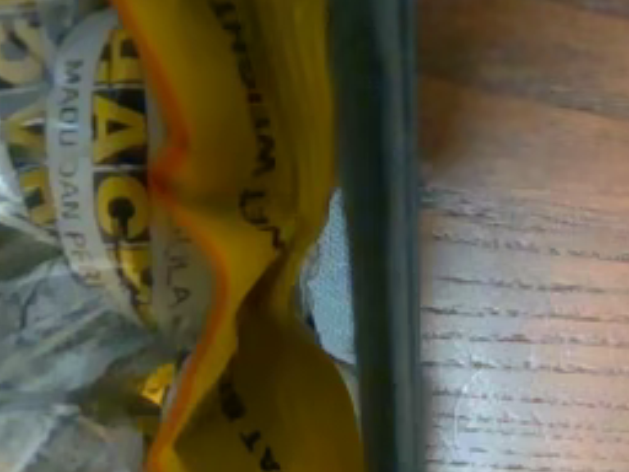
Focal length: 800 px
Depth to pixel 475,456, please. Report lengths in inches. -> ~5.6in
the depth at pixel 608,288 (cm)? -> ~12.5cm
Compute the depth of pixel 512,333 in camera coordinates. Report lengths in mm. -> ~130mm
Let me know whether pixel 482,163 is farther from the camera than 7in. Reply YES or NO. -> NO
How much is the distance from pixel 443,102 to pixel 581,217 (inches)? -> ~1.1in
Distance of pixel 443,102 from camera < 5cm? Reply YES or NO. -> NO
